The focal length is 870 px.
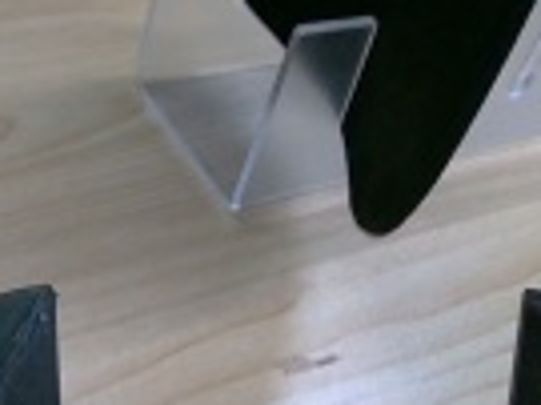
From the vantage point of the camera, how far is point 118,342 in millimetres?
221

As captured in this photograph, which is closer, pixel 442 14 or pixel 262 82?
pixel 442 14

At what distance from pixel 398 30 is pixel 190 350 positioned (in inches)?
3.77

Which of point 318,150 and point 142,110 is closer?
point 318,150

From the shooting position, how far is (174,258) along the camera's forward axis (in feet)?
0.82

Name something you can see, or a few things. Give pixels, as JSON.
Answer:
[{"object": "clear acrylic stand", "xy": [270, 106]}]

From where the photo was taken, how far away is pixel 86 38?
0.31m

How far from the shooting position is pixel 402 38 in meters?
0.21

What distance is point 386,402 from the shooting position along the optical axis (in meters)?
0.23

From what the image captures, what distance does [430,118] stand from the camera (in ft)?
0.63

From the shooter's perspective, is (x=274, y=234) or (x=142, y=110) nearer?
(x=274, y=234)

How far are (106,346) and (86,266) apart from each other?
1.08 inches

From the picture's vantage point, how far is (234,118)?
11.95 inches

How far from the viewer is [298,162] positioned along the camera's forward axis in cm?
27.1

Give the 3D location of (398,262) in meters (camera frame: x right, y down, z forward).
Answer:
(0.040, 0.020, 0.278)

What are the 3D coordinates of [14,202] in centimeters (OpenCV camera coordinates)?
(-7.4, 0.0, 24.5)

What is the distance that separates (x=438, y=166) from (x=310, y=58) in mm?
62

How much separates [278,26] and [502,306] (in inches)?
4.50
